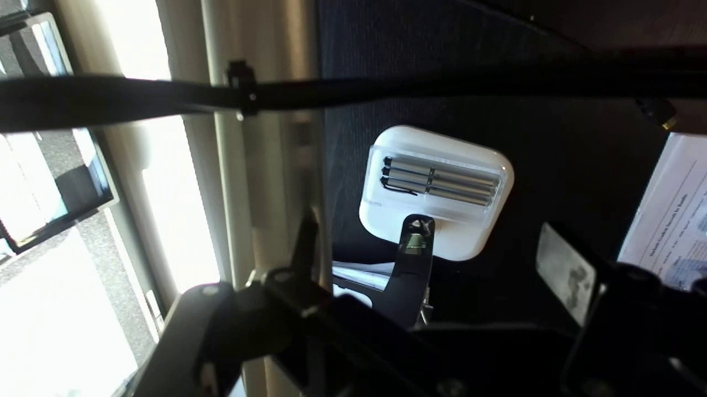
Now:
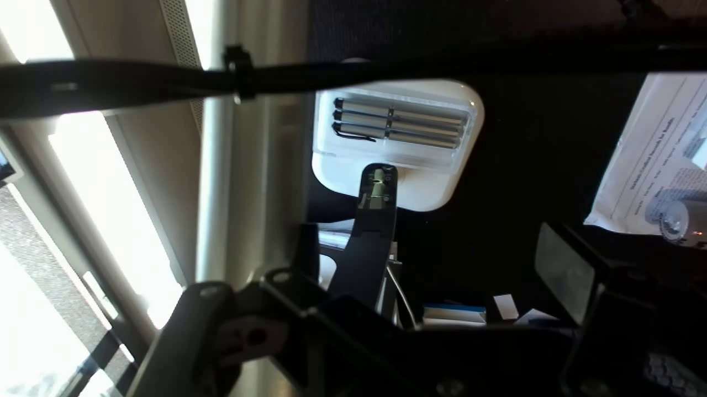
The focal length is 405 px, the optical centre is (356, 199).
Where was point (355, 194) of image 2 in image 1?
[396, 241]
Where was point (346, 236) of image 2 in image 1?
[385, 278]
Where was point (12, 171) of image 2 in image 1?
[111, 197]
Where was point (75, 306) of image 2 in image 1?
[135, 321]
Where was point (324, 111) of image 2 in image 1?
[374, 167]
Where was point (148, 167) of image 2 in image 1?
[218, 203]
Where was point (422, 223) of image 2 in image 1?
[456, 273]
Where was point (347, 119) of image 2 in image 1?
[393, 175]
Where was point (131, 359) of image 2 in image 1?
hidden
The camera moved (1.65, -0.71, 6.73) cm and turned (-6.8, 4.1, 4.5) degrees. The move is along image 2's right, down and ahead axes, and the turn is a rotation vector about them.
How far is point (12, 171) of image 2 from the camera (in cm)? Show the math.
Same point in image 1: (111, 197)
Lens distortion: small
Corrected for the turn = (111, 197) rotated by (6.8, -4.1, -4.5) degrees = (67, 169)
Disparity in x = 67 - 12 = 55 px
Pixels from centre = 67 - 356 = -289 px
Depth = (focal length · move right - pixels from centre · move ahead) / disparity = (405 · 1.65 - (-289) · 6.73) / 55 = (668.25 - (-1944.97)) / 55 = 2613.22 / 55 = 47.5 cm
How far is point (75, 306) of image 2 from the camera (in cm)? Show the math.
Same point in image 1: (135, 321)
Lens distortion: small
Corrected for the turn = (135, 321) rotated by (6.8, -4.1, -4.5) degrees = (112, 292)
Disparity in x = 112 - 75 = 37 px
Pixels from centre = 112 - 356 = -244 px
Depth = (focal length · move right - pixels from centre · move ahead) / disparity = (405 · 1.65 - (-244) · 6.73) / 37 = (668.25 - (-1642.12)) / 37 = 2310.37 / 37 = 62.4 cm
